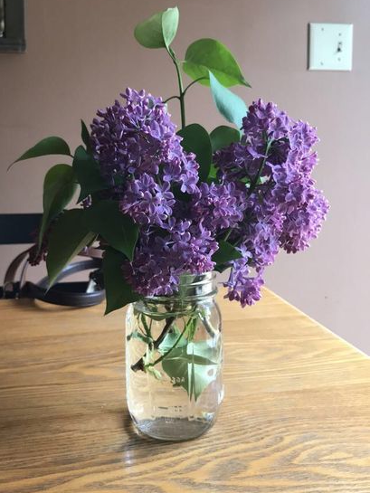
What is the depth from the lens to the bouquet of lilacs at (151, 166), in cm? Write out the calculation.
Edge pixels: (243, 72), (48, 288)
Real span parallel to the image plane ≈ 23.5 cm
Apparent span = sqrt((243 - 48)^2 + (288 - 72)^2) = 291 px
Focal length ≈ 610 px
Depth = focal length * real span / apparent span = 610 * 23.5 / 291 = 49.3 cm
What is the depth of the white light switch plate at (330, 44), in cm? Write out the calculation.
Edge pixels: (330, 23), (330, 71)
Real span parallel to the image plane ≈ 12.1 cm
Apparent span = 71 - 23 = 48 px
Depth = focal length * real span / apparent span = 610 * 12.1 / 48 = 153.8 cm
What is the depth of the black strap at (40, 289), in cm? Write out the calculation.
Edge pixels: (3, 279), (104, 292)
Real span parallel to the image plane ≈ 16.1 cm
Apparent span = sqrt((104 - 3)^2 + (292 - 279)^2) = 102 px
Depth = focal length * real span / apparent span = 610 * 16.1 / 102 = 96.3 cm
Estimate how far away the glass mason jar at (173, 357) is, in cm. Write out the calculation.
Edge pixels: (185, 276), (189, 440)
Real span parallel to the image plane ≈ 14.4 cm
Apparent span = sqrt((189 - 185)^2 + (440 - 276)^2) = 164 px
Depth = focal length * real span / apparent span = 610 * 14.4 / 164 = 53.6 cm
